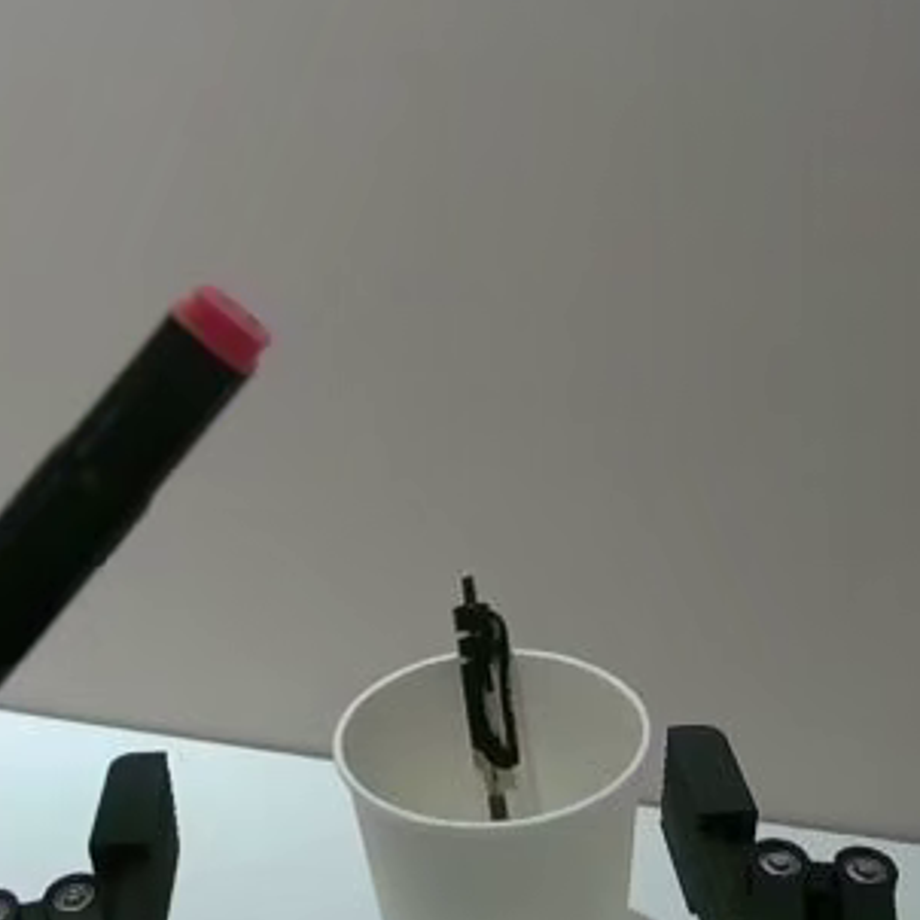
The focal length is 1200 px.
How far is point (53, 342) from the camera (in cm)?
49.9
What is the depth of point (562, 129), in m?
0.391
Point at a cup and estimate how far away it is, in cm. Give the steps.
Position in the image: (501, 863)
Edge pixels: (359, 828), (630, 842)
Size in the image = sqrt((630 - 359)^2 + (842 - 828)^2) = 271 px
Real size ≈ 7.1 cm
Distance from the camera = focal length * real size / size in the image = 1200 * 7.1 / 271 = 31.4 cm
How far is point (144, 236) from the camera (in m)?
0.464
